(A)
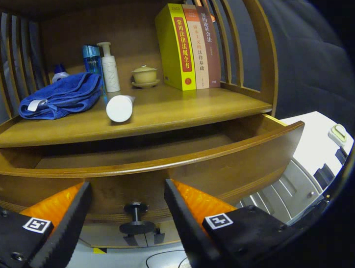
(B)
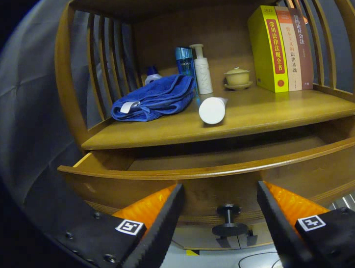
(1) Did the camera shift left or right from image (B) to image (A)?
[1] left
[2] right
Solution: [2] right
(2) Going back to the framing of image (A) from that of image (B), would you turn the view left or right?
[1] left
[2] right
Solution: [2] right
